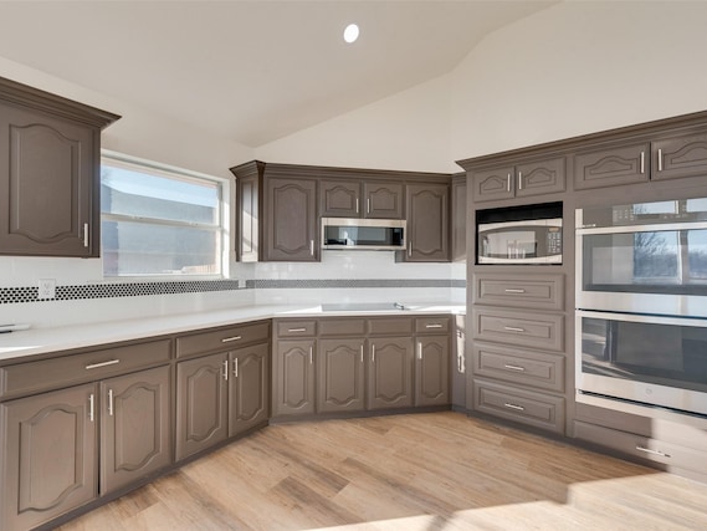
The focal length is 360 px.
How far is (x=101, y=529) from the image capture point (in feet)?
5.86

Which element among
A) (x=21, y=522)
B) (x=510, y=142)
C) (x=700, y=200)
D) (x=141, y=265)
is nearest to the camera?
(x=21, y=522)

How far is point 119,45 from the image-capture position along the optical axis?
210cm

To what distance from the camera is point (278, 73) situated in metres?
2.67

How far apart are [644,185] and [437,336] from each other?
180 cm

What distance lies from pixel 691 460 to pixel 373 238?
8.56 ft

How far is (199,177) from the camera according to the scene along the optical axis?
3161 millimetres

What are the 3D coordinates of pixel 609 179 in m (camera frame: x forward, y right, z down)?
(2.30, 1.68, -0.56)

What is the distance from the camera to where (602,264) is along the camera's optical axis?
2.33 metres

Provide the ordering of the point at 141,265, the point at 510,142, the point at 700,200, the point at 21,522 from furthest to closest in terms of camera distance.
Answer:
1. the point at 510,142
2. the point at 141,265
3. the point at 700,200
4. the point at 21,522

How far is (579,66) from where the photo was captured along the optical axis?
2904 millimetres

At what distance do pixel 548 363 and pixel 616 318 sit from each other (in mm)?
552

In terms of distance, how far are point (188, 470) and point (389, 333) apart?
1678 mm

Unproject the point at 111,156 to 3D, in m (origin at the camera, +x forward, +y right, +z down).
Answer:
(2.56, -1.68, -0.76)

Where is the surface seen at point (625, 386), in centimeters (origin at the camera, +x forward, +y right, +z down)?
(225, 175, 78)

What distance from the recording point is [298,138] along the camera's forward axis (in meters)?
3.62

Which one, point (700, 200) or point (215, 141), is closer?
point (700, 200)

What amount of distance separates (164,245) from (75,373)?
1.33 meters

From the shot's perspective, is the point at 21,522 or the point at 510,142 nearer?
the point at 21,522

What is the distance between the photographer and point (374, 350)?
3.00 metres

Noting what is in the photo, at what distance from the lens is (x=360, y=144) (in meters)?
3.73

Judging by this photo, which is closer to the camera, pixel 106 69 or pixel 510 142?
pixel 106 69

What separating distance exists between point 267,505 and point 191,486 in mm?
503
